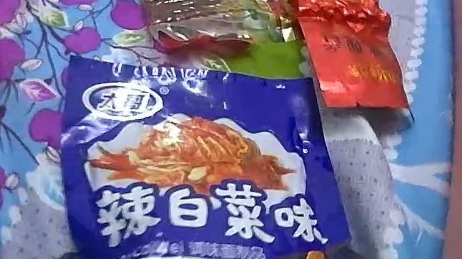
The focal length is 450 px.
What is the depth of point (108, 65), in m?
0.203
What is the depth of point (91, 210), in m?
0.161
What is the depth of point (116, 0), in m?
0.241
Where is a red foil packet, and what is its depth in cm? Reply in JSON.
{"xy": [344, 24], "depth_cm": 22.2}
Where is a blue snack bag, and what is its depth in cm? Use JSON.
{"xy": [201, 191], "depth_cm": 16.3}
